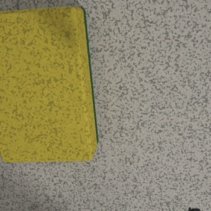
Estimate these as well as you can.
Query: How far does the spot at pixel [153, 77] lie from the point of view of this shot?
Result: 19.6 cm.
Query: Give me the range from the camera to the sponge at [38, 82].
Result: 17.9 cm.
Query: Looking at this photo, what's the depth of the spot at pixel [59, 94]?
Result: 17.9 cm.
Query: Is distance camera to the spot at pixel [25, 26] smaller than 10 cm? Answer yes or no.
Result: No.
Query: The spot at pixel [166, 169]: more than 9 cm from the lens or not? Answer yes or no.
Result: Yes.
